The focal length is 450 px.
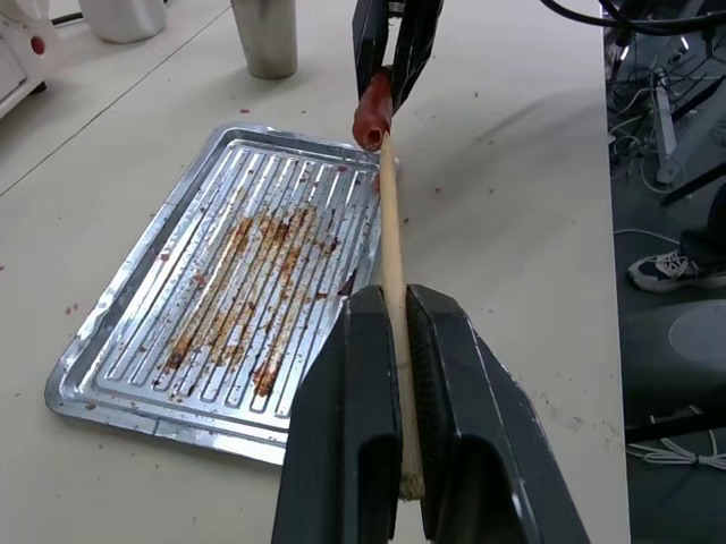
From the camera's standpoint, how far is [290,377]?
8.75 inches

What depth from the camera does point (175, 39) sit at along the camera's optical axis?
47.0cm

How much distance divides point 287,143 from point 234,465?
232mm

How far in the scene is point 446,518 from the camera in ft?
0.216

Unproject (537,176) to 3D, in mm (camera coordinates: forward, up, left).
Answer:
(322, 73, -128)

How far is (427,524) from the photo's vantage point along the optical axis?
7.1 cm

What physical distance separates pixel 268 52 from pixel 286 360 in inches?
11.61

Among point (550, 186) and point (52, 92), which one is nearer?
point (550, 186)

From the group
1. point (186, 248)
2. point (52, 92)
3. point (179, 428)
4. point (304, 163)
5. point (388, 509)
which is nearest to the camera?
point (388, 509)

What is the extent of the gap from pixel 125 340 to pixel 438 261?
0.180m

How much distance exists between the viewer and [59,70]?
1.397 feet

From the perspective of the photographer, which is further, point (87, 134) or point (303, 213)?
point (87, 134)

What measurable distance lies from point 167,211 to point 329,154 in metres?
0.121

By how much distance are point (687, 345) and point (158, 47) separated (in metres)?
0.590

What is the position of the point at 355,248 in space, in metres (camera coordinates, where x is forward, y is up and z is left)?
(0.277, 0.017, 0.003)

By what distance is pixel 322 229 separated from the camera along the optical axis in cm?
28.7

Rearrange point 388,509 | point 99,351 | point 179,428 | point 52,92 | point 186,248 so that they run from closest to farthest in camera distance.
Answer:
point 388,509, point 179,428, point 99,351, point 186,248, point 52,92

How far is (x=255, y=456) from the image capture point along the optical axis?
19.2 cm

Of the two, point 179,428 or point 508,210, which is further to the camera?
point 508,210

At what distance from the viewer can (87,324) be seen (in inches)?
9.35

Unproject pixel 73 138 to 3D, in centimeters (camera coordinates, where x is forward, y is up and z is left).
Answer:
(36.3, 11.3, 23.5)

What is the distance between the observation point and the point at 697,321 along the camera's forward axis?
405 millimetres

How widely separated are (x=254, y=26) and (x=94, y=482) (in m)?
0.352
